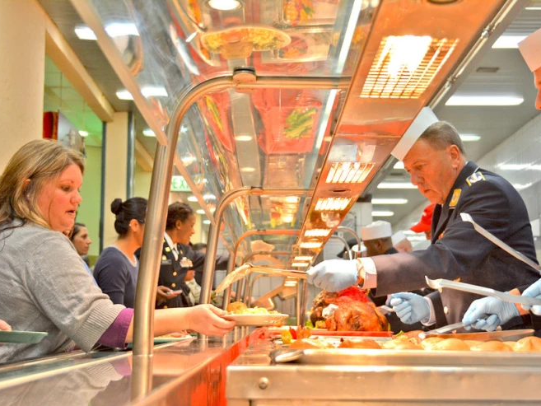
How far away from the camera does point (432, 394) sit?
0.91m

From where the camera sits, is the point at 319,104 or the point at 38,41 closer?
the point at 319,104

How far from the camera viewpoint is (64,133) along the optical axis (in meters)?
7.59

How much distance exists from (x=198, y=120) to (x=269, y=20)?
2.37 feet

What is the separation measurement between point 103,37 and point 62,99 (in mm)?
7969

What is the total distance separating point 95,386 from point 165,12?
844 mm

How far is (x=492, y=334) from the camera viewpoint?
150 centimetres

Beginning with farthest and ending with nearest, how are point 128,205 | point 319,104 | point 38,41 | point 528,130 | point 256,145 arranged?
point 528,130 → point 38,41 → point 128,205 → point 256,145 → point 319,104

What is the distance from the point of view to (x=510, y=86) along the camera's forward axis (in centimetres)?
876

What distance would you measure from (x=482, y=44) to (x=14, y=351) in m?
4.38

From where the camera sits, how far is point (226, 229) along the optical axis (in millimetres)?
4294

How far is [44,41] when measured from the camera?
599 centimetres

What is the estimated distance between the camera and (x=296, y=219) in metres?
3.98

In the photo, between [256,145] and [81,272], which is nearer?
[81,272]

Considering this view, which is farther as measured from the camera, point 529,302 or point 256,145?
point 256,145

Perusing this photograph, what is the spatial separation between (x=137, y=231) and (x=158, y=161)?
245 centimetres

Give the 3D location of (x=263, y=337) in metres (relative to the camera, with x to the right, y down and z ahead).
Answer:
(-0.02, 0.51, 2.47)

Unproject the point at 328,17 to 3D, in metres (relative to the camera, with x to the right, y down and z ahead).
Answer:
(0.13, -0.42, 1.47)

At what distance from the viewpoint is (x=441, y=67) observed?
1.26 m

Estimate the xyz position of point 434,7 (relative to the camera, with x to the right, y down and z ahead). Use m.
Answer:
(0.25, -0.30, 1.00)

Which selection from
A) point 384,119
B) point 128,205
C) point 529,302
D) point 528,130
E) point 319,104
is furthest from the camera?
point 528,130

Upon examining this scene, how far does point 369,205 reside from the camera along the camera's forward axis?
45.0ft

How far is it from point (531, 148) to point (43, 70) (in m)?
7.66
